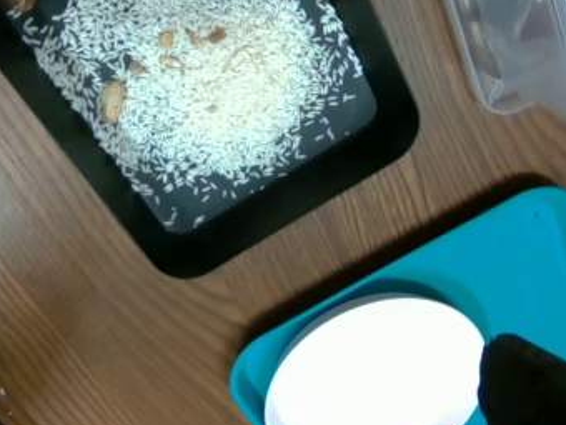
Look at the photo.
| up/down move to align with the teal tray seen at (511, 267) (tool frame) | Down 7.6 inches. |
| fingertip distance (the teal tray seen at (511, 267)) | 16.1 inches. |
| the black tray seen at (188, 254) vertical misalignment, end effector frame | Down 5.6 inches. |
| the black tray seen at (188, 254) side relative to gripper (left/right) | Left. |
